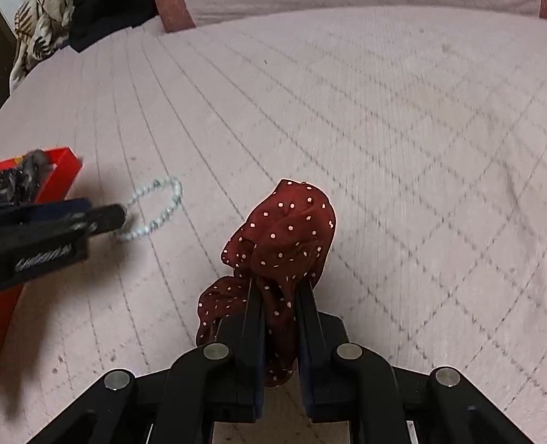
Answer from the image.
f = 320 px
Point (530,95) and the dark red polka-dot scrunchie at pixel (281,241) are 11 inches apart.
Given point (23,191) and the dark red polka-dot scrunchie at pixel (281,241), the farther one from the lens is point (23,191).
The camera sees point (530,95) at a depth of 8 inches.
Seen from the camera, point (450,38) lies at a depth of 11 inches.
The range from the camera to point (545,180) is 7 inches.
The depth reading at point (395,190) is 8 inches.
